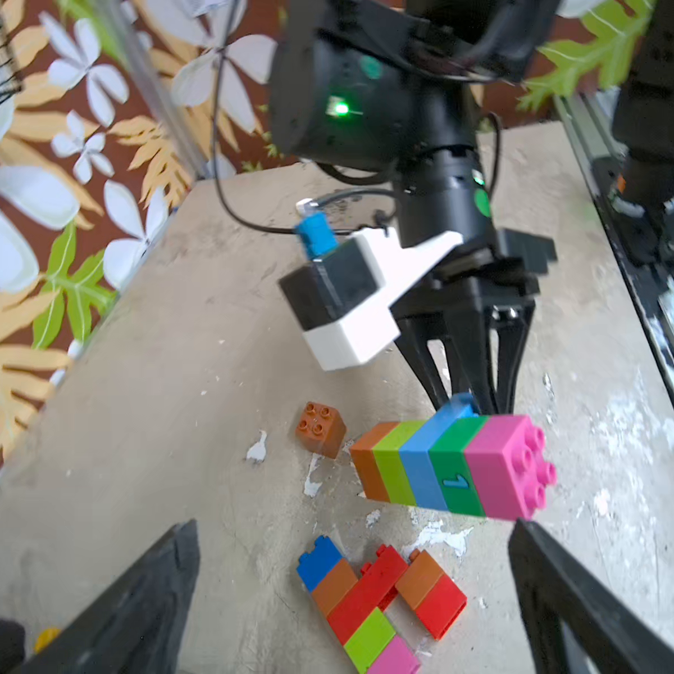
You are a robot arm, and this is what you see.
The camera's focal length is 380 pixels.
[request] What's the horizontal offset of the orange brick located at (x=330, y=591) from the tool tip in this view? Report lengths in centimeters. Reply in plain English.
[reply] The left/right displacement of the orange brick located at (x=330, y=591) relative to the tool tip is 2.0 cm to the left.
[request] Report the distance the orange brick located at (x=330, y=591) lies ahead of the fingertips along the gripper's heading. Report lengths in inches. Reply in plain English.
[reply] Looking down the gripper's axis, the fingertips are behind the orange brick located at (x=330, y=591) by 4.0 in.
